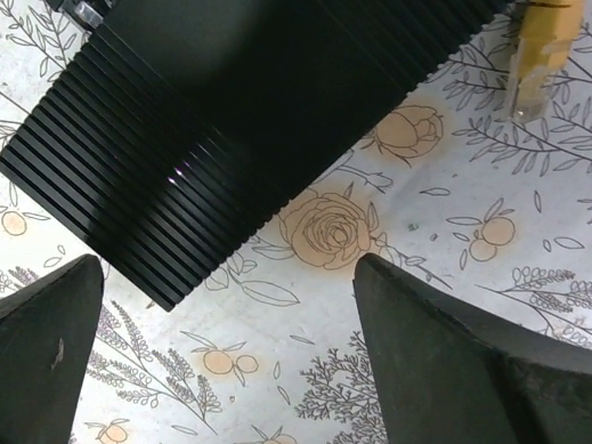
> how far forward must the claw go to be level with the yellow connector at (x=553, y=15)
30mm
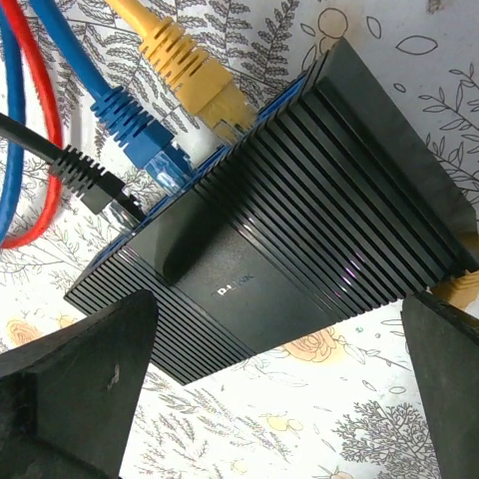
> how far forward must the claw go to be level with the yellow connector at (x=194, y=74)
29mm
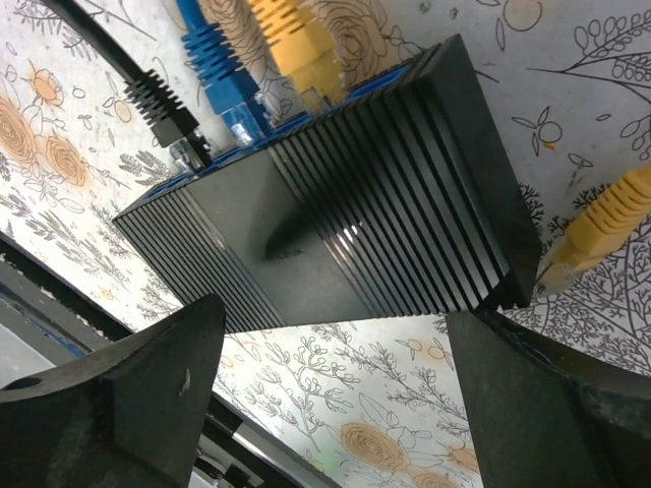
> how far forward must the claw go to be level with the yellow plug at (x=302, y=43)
23mm
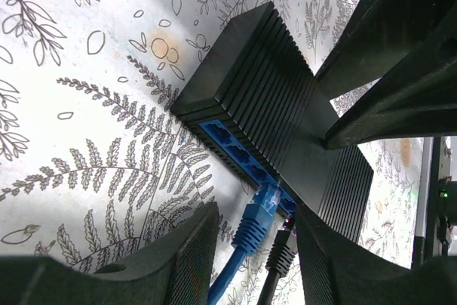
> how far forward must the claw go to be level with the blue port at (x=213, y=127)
20mm
